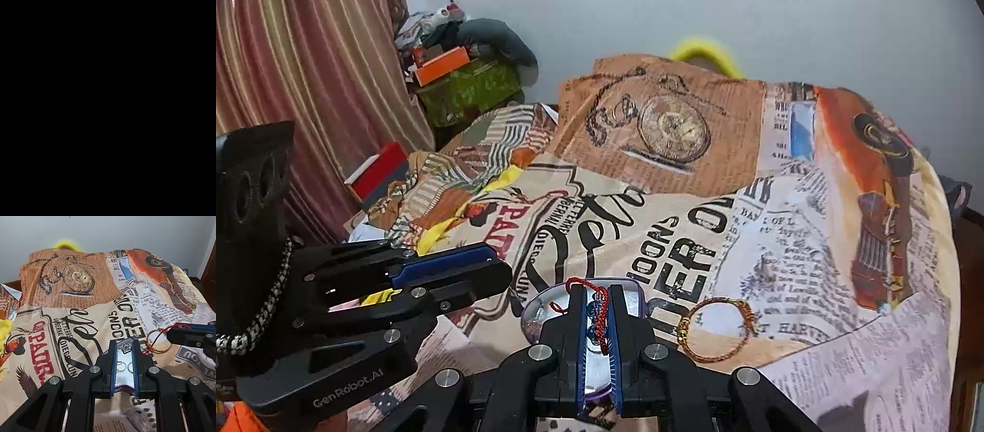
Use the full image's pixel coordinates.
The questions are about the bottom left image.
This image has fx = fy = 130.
Find the distance between the small silver charm seen at column 126, row 348 and the camera.
Options: 91.4 centimeters | 46.9 centimeters | 24.1 centimeters | 12.3 centimeters
24.1 centimeters
What's the range from the camera to the purple heart-shaped box seen at column 122, row 379?
Options: 5.3 centimeters | 10.2 centimeters | 19.7 centimeters | 2.7 centimeters
19.7 centimeters
need distance the surface at column 124, row 404 to the small silver charm seen at column 126, row 348
Options: 17.6 centimeters | 10.3 centimeters
10.3 centimeters
From the viewpoint of this shot, is the printed newspaper-pattern bedspread seen at column 73, row 292 under 90 centimeters away?
Options: No | Yes
Yes
Estimate the camera's range to the surface at column 212, row 378.
Options: 1.7 centimeters | 17.5 centimeters | 8.1 centimeters | 3.8 centimeters
17.5 centimeters
